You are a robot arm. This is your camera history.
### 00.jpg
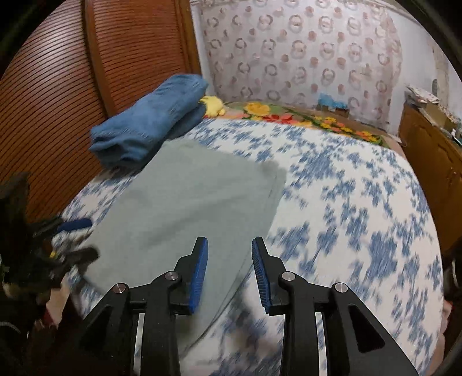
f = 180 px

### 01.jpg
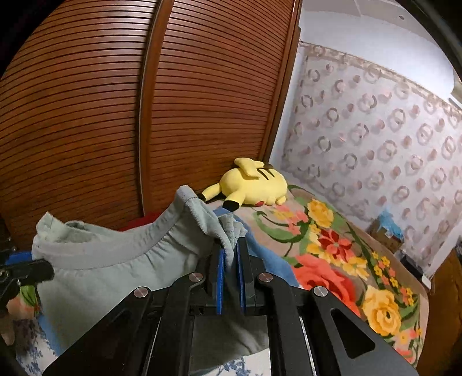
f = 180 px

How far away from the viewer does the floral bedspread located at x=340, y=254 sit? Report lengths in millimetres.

689

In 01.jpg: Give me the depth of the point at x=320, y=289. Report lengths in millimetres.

64

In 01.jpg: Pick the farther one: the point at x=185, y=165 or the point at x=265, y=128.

point at x=265, y=128

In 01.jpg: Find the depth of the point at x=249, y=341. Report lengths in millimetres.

87

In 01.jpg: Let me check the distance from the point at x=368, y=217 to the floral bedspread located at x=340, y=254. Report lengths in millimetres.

1058

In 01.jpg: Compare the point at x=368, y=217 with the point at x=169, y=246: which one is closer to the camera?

point at x=169, y=246

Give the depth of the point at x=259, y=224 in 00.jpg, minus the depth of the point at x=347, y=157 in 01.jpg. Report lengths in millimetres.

-1200

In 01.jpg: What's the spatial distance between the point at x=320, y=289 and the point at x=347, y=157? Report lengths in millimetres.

1770

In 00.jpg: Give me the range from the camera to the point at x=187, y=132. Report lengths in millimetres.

404

